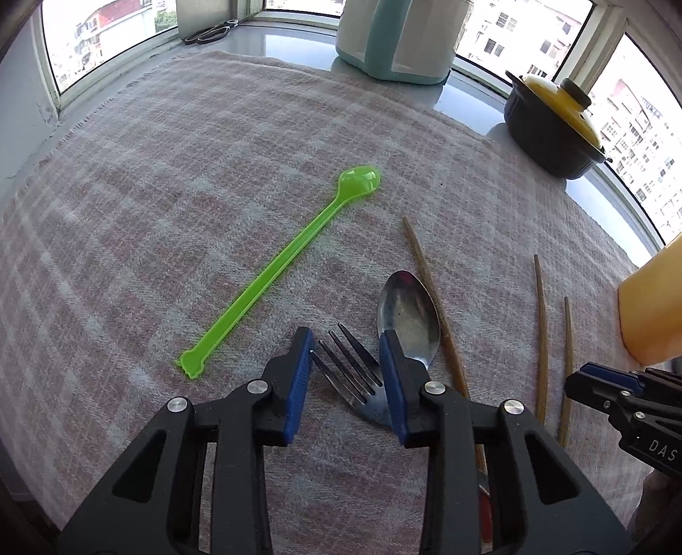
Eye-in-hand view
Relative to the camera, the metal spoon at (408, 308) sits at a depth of 13 cm.
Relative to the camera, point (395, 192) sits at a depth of 18 cm.
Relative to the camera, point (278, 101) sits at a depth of 21 cm.
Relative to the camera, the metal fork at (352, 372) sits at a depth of 12 cm.
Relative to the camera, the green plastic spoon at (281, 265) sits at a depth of 14 cm.
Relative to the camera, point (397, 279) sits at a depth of 14 cm.
